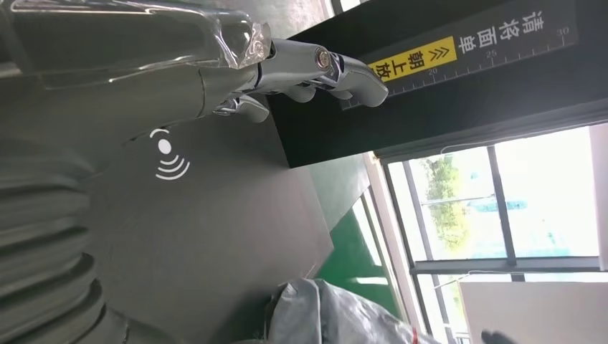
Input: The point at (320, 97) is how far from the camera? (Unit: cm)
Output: Around 35.0 centimeters.
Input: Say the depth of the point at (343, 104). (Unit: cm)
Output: Around 34.1 centimeters.
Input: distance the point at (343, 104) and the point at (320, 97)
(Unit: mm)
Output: Around 28 millimeters.
